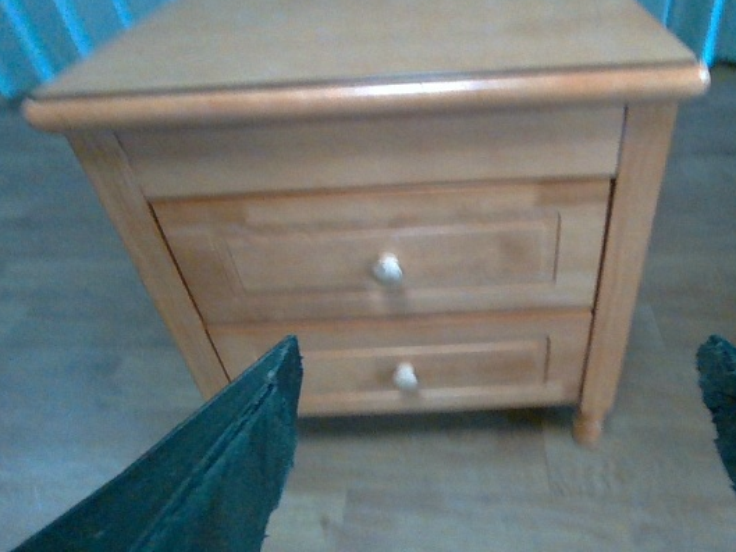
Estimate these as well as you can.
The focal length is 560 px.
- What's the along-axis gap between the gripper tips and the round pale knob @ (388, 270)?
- It's 31.2 cm.
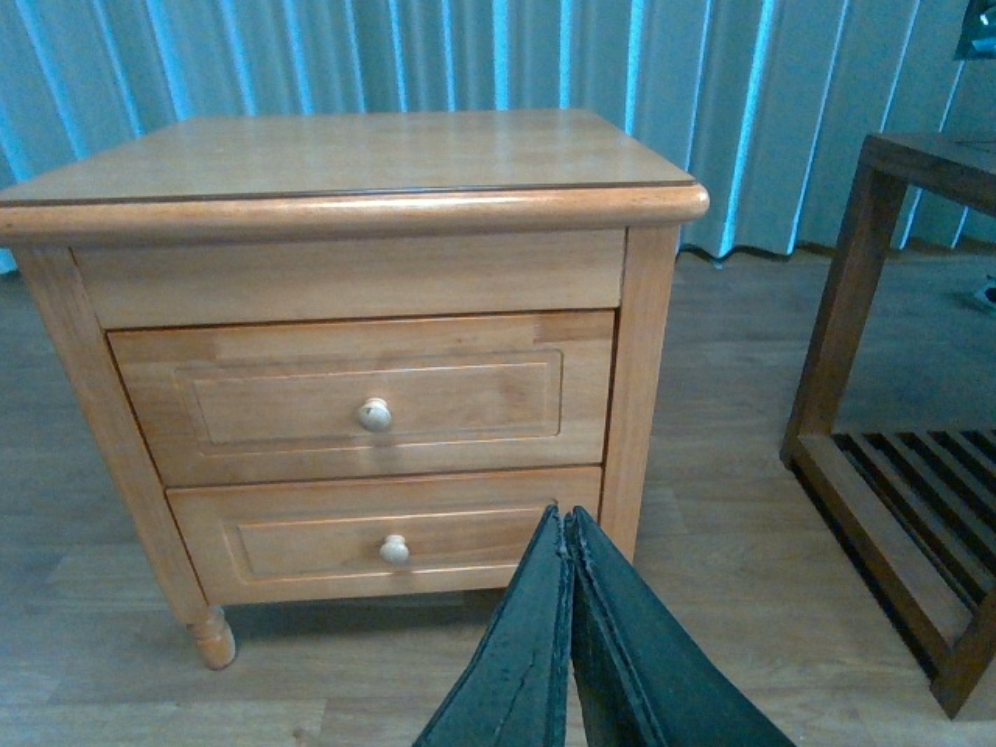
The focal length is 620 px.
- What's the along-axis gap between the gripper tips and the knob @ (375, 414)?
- It's 31.6 cm.
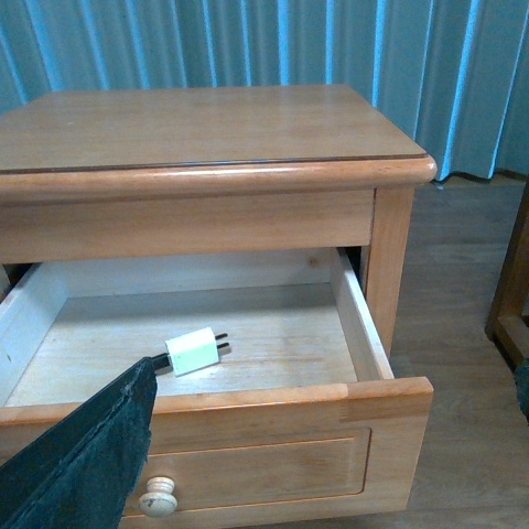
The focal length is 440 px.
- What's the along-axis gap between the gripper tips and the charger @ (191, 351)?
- It's 26.1 cm.
